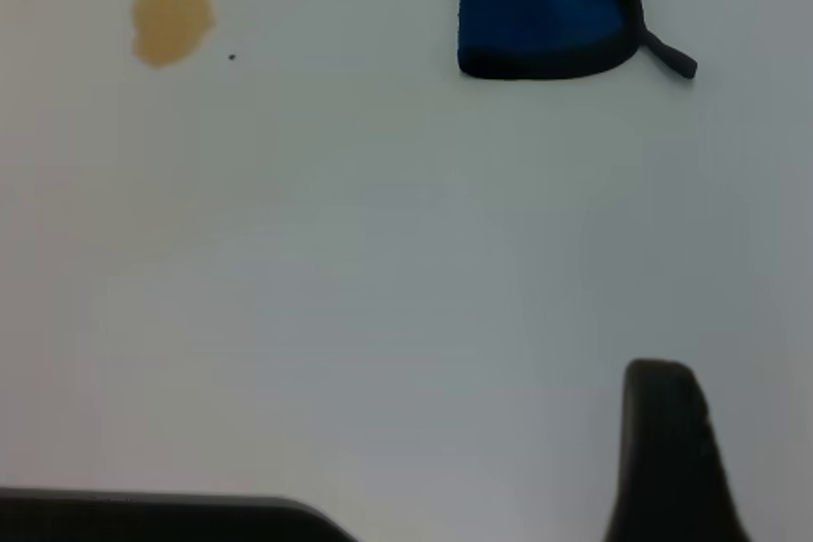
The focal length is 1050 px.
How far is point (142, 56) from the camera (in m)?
0.60
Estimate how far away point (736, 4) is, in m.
0.60
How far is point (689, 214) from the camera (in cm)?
53.0
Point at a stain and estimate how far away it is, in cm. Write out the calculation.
Position in the image: (171, 16)
Edge pixels: (133, 18), (211, 8)
Span in pixels = sqrt((211 - 133)^2 + (18 - 8)^2) = 79 px
Real span: about 4.6 cm
Depth = focal length * real span / span in pixels = 1050 * 4.6 / 79 = 61.1 cm
